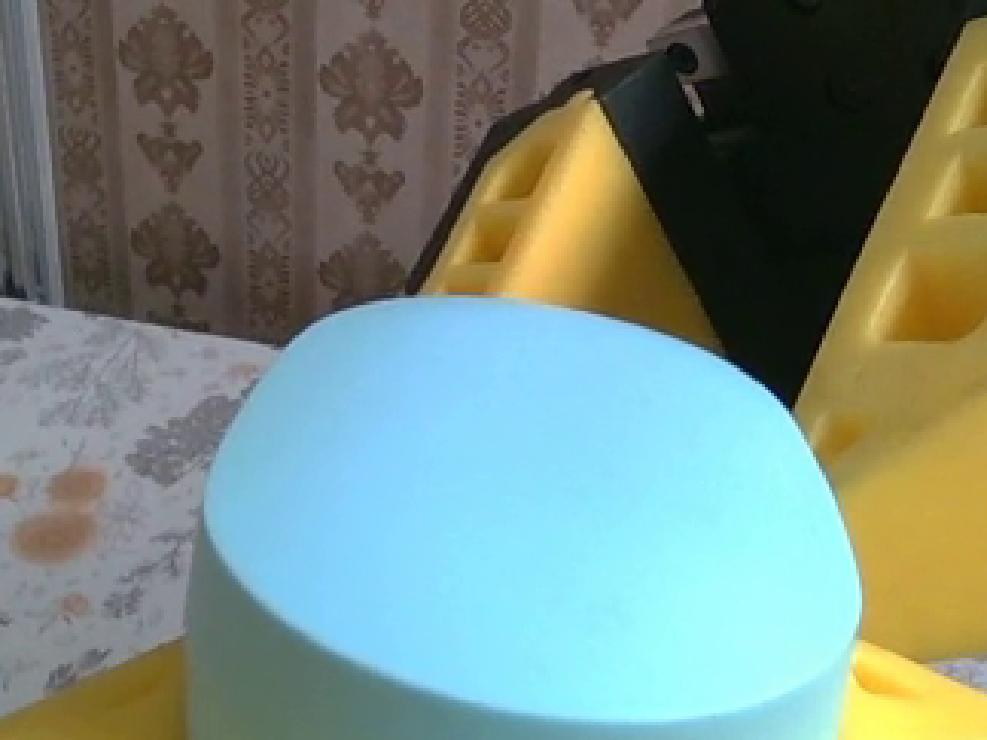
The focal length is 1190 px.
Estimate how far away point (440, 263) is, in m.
0.166
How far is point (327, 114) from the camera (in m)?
0.759
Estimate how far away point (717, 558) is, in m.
0.063
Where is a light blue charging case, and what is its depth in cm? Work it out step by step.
Location: (522, 589)
Endpoints: (187, 645), (851, 645)
Span in the image = 851 - 187 = 664 px
True span ~ 3.5 cm
Depth = focal length * true span / span in the image = 1190 * 3.5 / 664 = 6.3 cm
